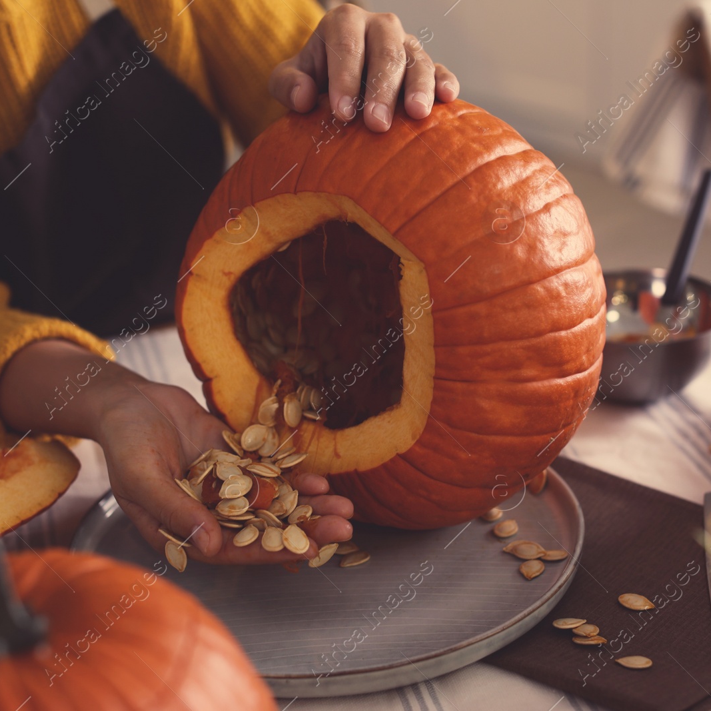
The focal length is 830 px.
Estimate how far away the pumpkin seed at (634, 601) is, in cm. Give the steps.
Edges: (617, 599), (654, 605)
Real span ~ 2.8 cm
Span in the image = sqrt((654 - 617)**2 + (605 - 599)**2) = 37 px
Distance = focal length * real span / span in the image = 830 * 2.8 / 37 = 62.8 cm
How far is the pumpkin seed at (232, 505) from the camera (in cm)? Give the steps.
Edges: (215, 509), (249, 504)
Real span ~ 2.7 cm
Span in the image = sqrt((249 - 215)**2 + (509 - 504)**2) = 34 px
Distance = focal length * real span / span in the image = 830 * 2.7 / 34 = 65.9 cm
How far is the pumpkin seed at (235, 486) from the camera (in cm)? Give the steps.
Edges: (221, 486), (251, 486)
Real span ~ 2.5 cm
Span in the image = 251 - 221 = 30 px
Distance = focal length * real span / span in the image = 830 * 2.5 / 30 = 69.2 cm
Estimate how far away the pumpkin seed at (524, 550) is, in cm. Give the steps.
Edges: (503, 550), (545, 550)
Real span ~ 3.4 cm
Span in the image = 545 - 503 = 42 px
Distance = focal length * real span / span in the image = 830 * 3.4 / 42 = 67.2 cm
